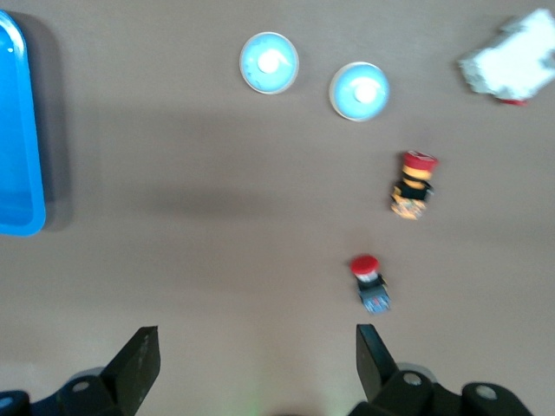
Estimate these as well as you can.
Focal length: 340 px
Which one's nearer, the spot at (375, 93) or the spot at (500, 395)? the spot at (500, 395)
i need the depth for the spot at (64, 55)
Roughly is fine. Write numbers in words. thirty-eight centimetres
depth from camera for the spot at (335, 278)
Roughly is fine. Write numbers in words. forty-eight centimetres
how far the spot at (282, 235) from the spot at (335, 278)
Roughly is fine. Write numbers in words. ten centimetres
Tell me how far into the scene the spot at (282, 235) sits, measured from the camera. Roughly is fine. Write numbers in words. forty-five centimetres
